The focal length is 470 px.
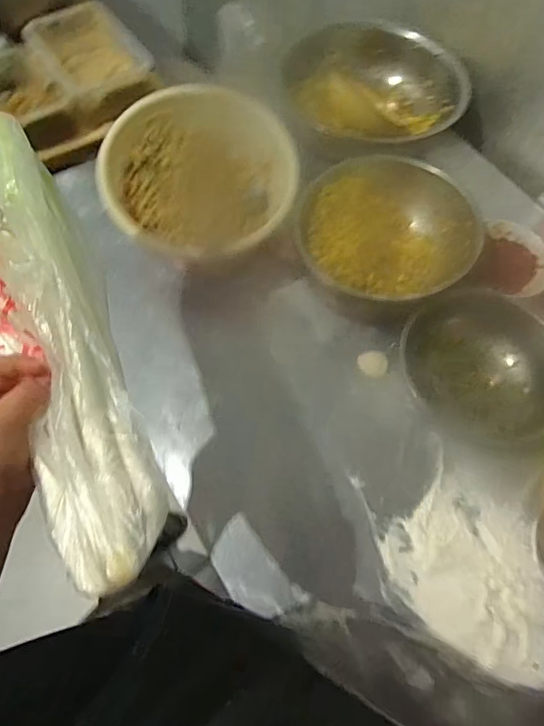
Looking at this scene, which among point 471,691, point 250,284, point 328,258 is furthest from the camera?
point 250,284

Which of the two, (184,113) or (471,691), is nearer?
(471,691)

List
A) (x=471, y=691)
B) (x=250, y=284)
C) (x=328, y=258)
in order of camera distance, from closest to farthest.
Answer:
(x=471, y=691) < (x=328, y=258) < (x=250, y=284)

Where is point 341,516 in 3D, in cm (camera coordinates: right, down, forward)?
(8.9, 19.6, 60.8)

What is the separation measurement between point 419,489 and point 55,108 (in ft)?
3.091

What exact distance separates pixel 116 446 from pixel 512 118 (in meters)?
0.916

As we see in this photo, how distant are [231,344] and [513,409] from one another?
1.378 ft

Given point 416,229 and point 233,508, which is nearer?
point 233,508

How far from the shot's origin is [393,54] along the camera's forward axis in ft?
2.845

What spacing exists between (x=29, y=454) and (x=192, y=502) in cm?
29.7

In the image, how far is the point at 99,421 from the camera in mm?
332

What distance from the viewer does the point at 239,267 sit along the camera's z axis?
28.94 inches

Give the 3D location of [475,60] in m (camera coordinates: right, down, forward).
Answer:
(0.386, -0.574, 0.850)

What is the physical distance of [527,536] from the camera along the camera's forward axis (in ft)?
1.988

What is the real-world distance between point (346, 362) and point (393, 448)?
0.137 meters

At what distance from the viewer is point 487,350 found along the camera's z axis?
0.704 m

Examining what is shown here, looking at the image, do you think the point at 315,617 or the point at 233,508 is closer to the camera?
the point at 315,617

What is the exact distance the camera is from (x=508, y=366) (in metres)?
0.686

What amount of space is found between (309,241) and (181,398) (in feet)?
0.963

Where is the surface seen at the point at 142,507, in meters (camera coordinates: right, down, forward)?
(-0.084, 0.093, 0.308)

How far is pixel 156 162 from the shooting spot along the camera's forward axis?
27.71 inches

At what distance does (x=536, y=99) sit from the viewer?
789mm

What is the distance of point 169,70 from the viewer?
1895 millimetres
